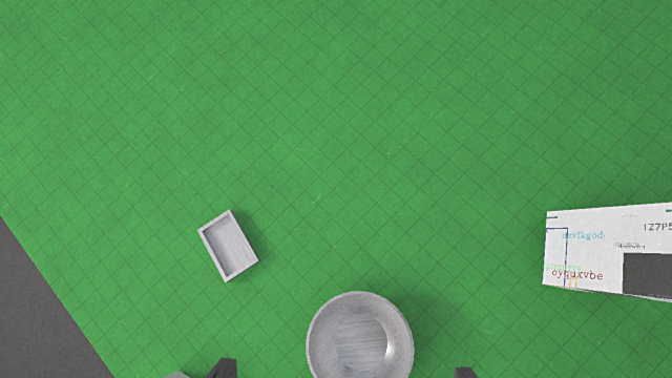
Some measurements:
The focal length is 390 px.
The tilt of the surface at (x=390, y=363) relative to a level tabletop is 44 deg.
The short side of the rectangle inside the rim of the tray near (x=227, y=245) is 38 mm.
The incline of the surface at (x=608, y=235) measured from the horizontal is 60 deg.
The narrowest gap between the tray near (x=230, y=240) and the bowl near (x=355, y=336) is 95 mm.
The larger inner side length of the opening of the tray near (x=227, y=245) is 64 mm.
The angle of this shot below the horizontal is 75 deg.
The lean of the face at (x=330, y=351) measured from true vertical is 49 deg.
